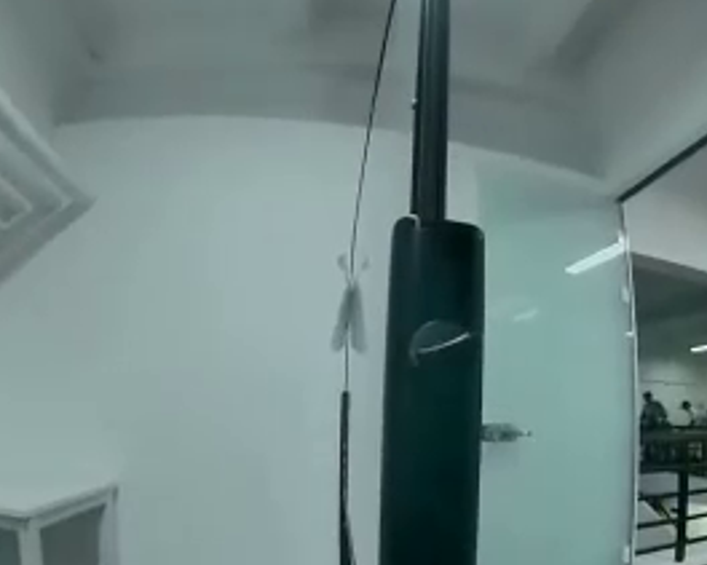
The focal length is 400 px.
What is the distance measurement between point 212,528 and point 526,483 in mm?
1453

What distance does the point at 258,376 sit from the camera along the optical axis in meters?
1.764

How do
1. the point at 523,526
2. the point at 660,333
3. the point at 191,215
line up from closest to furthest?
the point at 523,526
the point at 191,215
the point at 660,333

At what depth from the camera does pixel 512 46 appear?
264.3 centimetres

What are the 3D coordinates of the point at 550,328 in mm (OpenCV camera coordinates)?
(959, 190, 1837)

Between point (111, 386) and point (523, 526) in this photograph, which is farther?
point (111, 386)

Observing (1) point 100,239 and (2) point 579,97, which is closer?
(1) point 100,239

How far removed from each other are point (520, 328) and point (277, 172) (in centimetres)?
141.2

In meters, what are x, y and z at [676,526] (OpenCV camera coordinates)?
(2.112, 1.504, 1.775)

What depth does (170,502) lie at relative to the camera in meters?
1.572

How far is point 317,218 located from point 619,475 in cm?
199.8

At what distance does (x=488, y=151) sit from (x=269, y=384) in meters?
1.675

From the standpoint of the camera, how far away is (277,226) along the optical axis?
1.997 m

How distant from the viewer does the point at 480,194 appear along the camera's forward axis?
207.0 centimetres

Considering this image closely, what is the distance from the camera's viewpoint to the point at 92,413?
5.544 ft

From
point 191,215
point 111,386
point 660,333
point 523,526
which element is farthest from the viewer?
point 660,333

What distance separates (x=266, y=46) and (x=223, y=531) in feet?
8.673

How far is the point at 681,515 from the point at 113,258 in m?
3.640

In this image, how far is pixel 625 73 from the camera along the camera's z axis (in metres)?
2.184

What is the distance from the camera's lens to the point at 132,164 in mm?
2098

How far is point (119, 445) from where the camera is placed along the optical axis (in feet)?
5.407

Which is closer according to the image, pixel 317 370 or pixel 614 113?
pixel 317 370

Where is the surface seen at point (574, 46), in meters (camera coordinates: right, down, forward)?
(1.414, -1.740, 2.534)
